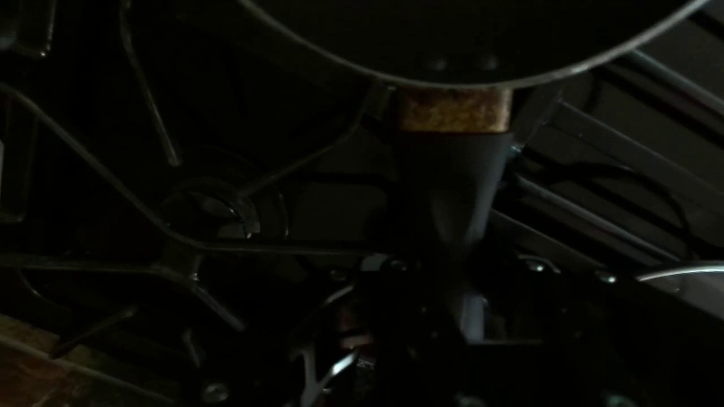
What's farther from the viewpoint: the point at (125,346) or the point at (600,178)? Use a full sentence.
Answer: Of the point at (125,346) and the point at (600,178), the one sitting further away is the point at (125,346).
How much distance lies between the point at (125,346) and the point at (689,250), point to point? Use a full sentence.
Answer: A string stretched from the point at (125,346) to the point at (689,250) would measure 374 millimetres.
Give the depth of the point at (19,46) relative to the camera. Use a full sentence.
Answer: Measured from the camera, the point at (19,46) is 193 millimetres away.
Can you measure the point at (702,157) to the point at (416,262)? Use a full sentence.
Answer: Measured point to point, the point at (702,157) and the point at (416,262) are 211 millimetres apart.
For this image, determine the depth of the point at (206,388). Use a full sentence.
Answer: The point at (206,388) appears at a camera distance of 80 millimetres.
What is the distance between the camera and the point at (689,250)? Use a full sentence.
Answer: The point at (689,250) lies at roughly 249 millimetres from the camera.
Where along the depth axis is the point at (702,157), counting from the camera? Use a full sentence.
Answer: In camera coordinates, the point at (702,157) has a depth of 237 millimetres.
